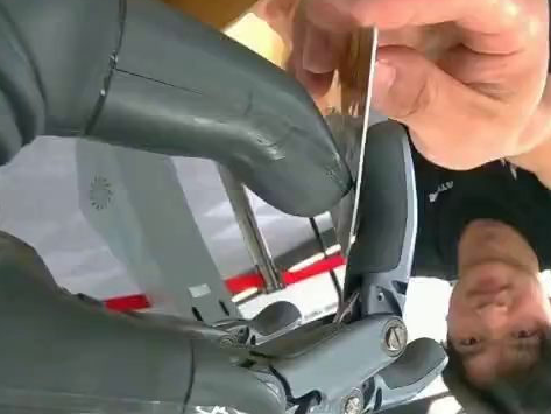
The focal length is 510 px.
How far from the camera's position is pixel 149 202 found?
138.5 centimetres

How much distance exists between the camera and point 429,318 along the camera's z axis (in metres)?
5.000

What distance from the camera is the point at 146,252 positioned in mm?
1318

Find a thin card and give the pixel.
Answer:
[360,99]

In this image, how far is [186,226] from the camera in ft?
4.690

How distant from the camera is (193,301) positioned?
1311mm

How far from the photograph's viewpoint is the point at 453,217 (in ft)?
2.607
